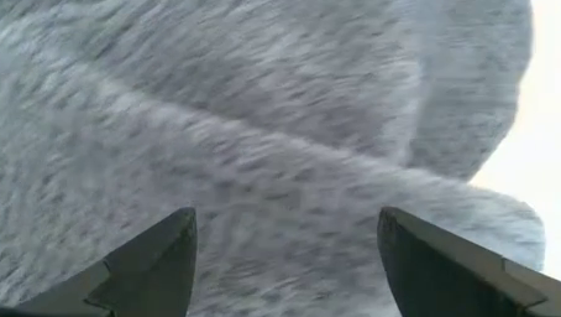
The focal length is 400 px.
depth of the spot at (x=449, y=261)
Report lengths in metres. 0.076 metres
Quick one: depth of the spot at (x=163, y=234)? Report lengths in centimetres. 8.3 centimetres
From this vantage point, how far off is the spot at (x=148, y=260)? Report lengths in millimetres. 71 millimetres
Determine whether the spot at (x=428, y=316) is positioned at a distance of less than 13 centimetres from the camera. Yes
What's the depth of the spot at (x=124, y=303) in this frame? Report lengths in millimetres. 58 millimetres
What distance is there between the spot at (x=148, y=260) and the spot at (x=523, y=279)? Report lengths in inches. 2.5 inches
